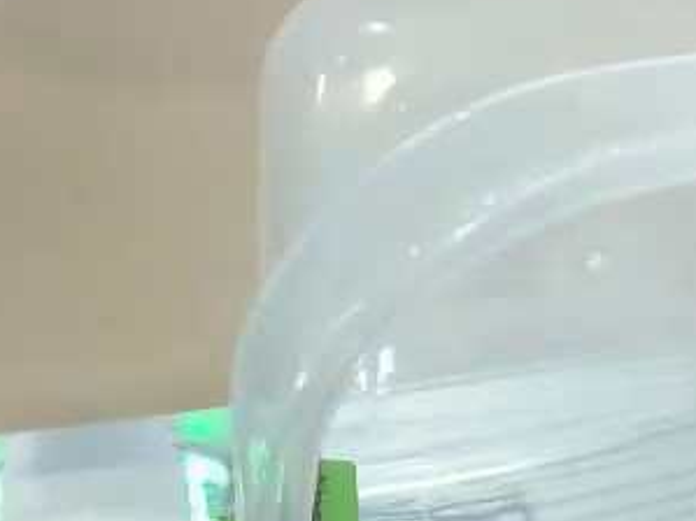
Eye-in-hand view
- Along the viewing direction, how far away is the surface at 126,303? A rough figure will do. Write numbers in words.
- three hundred seventy-five millimetres
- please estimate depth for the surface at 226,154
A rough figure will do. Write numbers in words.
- three hundred fifty-six millimetres
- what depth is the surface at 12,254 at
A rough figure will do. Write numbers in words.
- three hundred fifty millimetres
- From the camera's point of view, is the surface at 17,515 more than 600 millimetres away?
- no
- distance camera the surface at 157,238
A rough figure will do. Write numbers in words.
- three hundred sixty-four millimetres
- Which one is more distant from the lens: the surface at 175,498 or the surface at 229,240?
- the surface at 175,498
